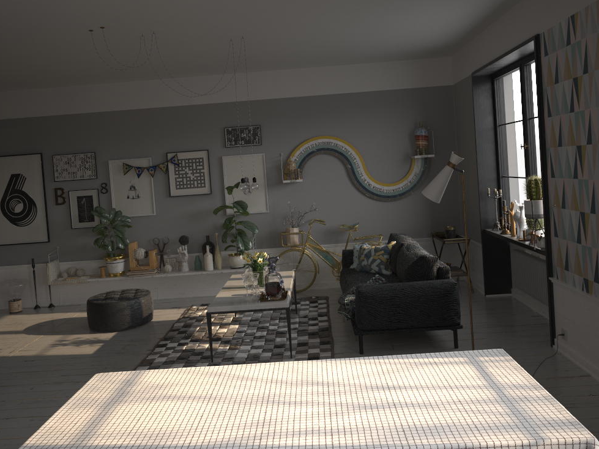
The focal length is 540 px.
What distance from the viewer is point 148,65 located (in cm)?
626

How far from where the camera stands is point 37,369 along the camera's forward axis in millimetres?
5037

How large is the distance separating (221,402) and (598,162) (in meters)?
3.01

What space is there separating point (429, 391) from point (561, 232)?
9.25 ft

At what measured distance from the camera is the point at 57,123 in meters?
7.33

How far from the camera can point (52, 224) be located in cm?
748

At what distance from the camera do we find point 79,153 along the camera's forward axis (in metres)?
7.34

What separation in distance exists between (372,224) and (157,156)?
308 cm

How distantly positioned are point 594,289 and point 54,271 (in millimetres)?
6397

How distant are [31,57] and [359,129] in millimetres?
4017

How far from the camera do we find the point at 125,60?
5.94 m

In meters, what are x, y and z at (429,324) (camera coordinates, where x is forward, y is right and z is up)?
(4.72, 1.11, -0.85)

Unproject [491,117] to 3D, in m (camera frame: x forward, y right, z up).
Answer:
(6.21, 2.22, 1.24)

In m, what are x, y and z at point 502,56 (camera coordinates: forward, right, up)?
(5.18, 1.97, 1.63)

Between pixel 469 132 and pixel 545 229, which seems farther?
pixel 469 132

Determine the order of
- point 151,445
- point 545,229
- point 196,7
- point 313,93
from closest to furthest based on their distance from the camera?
point 151,445 < point 196,7 < point 545,229 < point 313,93

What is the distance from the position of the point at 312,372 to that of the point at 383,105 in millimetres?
5418

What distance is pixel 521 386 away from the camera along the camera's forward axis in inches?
82.1

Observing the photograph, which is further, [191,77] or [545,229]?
[191,77]

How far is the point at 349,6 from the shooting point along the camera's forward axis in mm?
4474

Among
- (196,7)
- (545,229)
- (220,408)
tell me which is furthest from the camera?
(545,229)

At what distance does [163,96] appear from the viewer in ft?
23.8

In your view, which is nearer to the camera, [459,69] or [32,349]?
[32,349]
